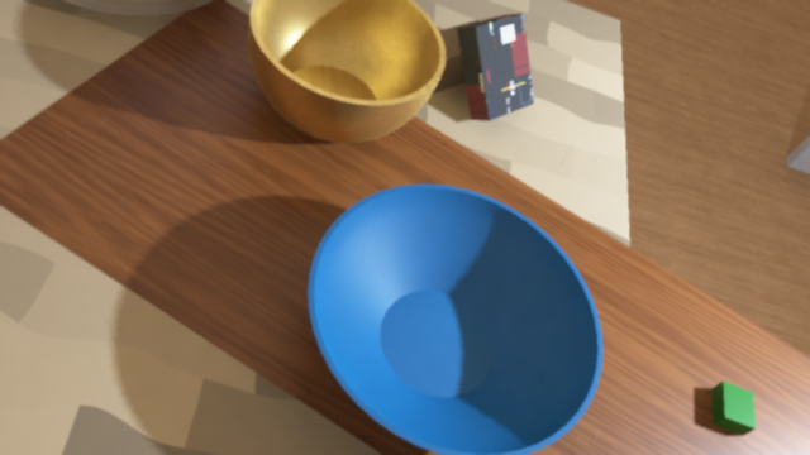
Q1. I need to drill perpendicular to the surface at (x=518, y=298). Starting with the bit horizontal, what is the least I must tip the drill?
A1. 52 degrees

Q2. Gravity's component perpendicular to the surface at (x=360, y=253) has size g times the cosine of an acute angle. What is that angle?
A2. 42 degrees

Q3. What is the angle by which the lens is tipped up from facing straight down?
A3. 40 degrees

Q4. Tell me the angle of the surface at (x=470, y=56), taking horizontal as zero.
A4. 90 degrees

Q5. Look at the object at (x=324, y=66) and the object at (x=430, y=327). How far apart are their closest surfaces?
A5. 5.6cm

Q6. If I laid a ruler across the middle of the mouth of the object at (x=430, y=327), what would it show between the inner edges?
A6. 18.5cm

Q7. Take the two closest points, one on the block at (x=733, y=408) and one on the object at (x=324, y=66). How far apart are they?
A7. 29.8cm

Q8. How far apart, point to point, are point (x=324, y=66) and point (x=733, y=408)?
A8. 41.3cm

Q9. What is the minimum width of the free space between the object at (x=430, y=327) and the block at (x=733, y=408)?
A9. 12.2cm

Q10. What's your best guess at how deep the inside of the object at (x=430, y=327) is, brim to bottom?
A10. 4.9cm

